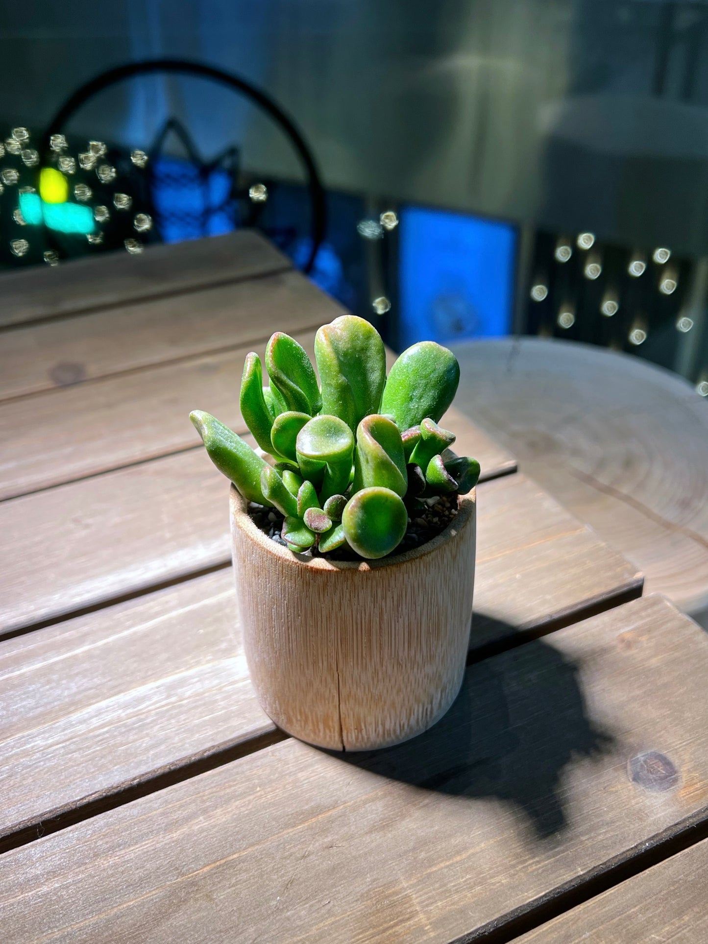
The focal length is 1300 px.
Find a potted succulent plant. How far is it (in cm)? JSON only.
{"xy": [349, 534], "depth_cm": 34.1}
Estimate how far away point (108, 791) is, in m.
0.389
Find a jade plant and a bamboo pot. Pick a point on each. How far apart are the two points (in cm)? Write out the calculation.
Jade plant: at (343, 436), depth ~ 34.9 cm
Bamboo pot: at (355, 633), depth ~ 36.5 cm
Gap in the image plane ~ 5.5 cm
Depth gap = 36.5 - 34.9 = 1.6 cm
Straight-line distance = sqrt(gap in the image plane**2 + depth gap**2) = sqrt(5.5**2 + 1.6**2) = 5.7 cm
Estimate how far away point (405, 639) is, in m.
0.371
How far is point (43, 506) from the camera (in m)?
0.510
